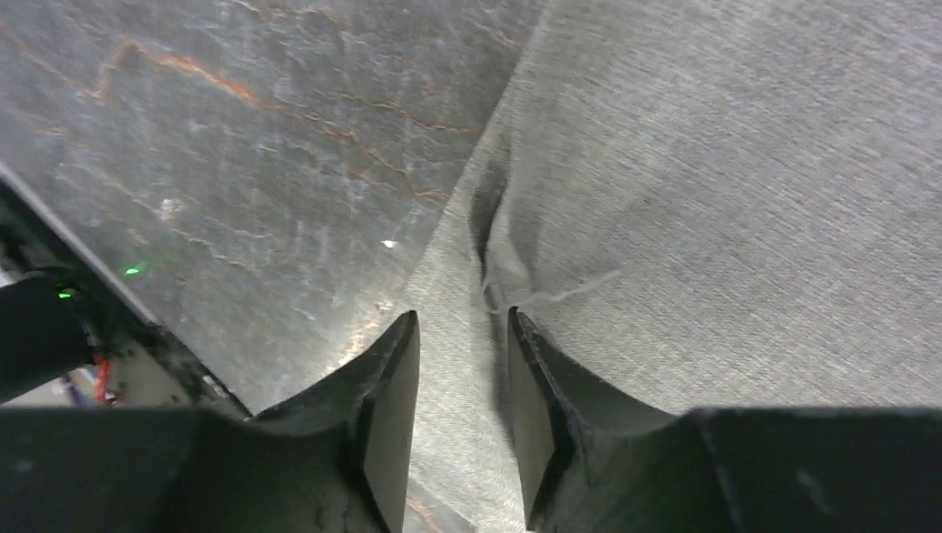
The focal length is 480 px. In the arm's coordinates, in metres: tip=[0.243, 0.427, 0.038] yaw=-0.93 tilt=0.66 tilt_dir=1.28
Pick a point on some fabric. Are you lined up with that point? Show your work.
Fabric: at (694, 205)
Going straight down, the gripper lands at: (496, 289)
Gap right in the image: about 0.060 m
Gap up in the image: about 0.037 m
Image right, in the arm's axes = (cos(yaw), sin(yaw)) = (cos(-0.93), sin(-0.93)) = (0.598, -0.802)
Image up, in the arm's axes = (-sin(yaw), cos(yaw)) = (0.802, 0.598)
Move = gap right * image right + gap up * image up = 0.060 * (0.598, -0.802) + 0.037 * (0.802, 0.598) = (0.066, -0.026) m
Target = tip + move = (0.243, 0.427) + (0.066, -0.026) = (0.309, 0.401) m
Distance to move = sqrt(0.066^2 + (-0.026)^2) = 0.071 m
Lined up (within 0.02 m)? 0.071 >= 0.02, so no
